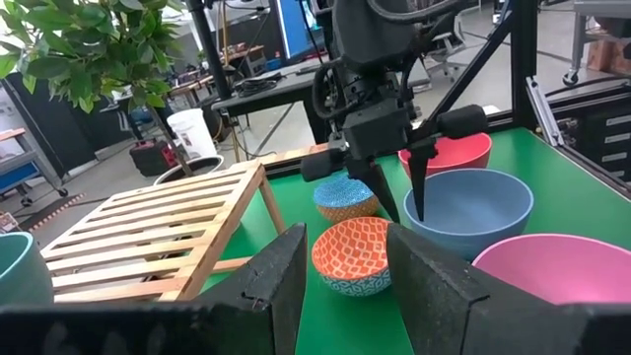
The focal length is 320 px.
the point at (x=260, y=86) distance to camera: 1278 millimetres
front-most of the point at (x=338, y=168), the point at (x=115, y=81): the point at (x=338, y=168)
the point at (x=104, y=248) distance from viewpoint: 343 millimetres
